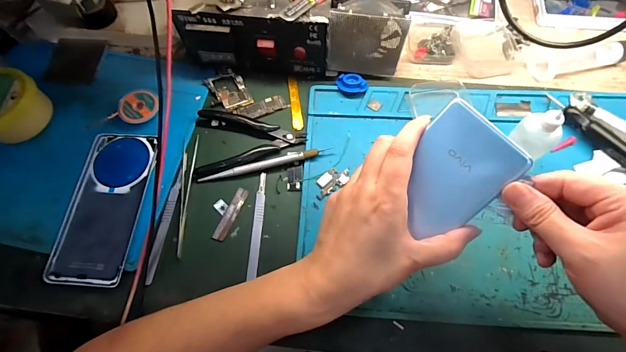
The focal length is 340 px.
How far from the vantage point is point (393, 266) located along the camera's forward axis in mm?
258

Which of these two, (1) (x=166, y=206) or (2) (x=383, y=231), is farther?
(1) (x=166, y=206)

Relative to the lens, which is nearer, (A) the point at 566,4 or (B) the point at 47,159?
(B) the point at 47,159

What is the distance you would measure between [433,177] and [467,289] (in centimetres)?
11.7

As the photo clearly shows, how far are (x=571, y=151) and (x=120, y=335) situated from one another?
0.459 m

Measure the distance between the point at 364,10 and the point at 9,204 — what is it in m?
0.425

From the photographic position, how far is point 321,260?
0.269 m

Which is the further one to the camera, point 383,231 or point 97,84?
point 97,84

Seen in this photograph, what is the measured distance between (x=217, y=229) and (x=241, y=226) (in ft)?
0.076

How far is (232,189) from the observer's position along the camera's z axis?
1.194ft

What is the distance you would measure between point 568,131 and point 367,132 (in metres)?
0.214

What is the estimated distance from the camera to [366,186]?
269 mm

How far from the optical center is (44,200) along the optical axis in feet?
1.278

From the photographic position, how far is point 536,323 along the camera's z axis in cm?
29.9

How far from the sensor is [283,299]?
0.841 ft

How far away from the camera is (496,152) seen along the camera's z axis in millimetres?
257

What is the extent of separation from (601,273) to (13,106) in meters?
0.538

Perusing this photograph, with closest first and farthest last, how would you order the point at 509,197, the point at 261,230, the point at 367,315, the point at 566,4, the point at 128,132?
the point at 509,197
the point at 367,315
the point at 261,230
the point at 128,132
the point at 566,4

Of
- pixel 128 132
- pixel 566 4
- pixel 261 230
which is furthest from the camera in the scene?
pixel 566 4

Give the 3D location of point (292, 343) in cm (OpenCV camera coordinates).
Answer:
(-1.8, 14.4, 29.5)

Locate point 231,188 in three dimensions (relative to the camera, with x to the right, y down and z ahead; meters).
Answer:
(-0.086, 0.014, 0.364)

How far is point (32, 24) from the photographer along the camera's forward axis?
432 mm

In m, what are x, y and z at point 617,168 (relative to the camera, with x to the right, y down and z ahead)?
(0.308, -0.007, 0.348)
